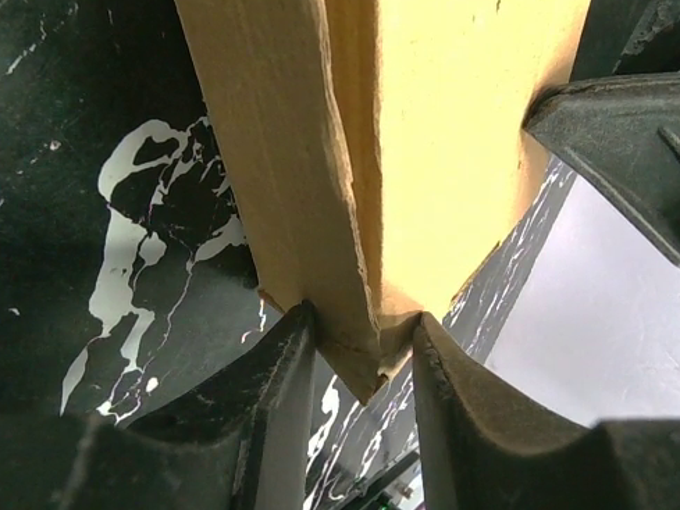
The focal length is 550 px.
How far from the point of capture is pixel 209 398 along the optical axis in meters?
0.084

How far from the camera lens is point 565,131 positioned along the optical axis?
0.466 feet

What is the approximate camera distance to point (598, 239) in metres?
0.591

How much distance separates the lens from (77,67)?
0.096 metres

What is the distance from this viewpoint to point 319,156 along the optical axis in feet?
0.297

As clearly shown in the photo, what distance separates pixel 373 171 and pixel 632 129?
9.4 centimetres

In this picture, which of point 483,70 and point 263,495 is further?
point 483,70

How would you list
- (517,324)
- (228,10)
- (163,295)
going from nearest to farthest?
(228,10), (163,295), (517,324)

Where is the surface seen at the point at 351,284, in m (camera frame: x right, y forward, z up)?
(0.002, 0.110, -0.006)

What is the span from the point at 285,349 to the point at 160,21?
0.220 ft

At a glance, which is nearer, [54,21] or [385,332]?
[54,21]

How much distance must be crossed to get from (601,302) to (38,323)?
1.957 feet

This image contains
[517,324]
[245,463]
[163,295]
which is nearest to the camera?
[245,463]

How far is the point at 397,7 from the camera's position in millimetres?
71

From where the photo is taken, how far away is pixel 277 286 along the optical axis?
147mm

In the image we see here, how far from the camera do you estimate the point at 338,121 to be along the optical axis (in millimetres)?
83

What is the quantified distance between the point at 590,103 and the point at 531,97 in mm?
15

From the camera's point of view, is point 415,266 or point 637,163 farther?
point 637,163

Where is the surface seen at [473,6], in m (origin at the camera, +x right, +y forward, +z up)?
(0.022, 0.088, 0.041)

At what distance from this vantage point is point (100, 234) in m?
0.115

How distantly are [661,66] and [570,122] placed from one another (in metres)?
0.088

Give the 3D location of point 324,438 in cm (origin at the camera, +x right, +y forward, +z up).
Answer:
(-0.8, 28.4, -9.5)

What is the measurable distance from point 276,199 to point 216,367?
80mm
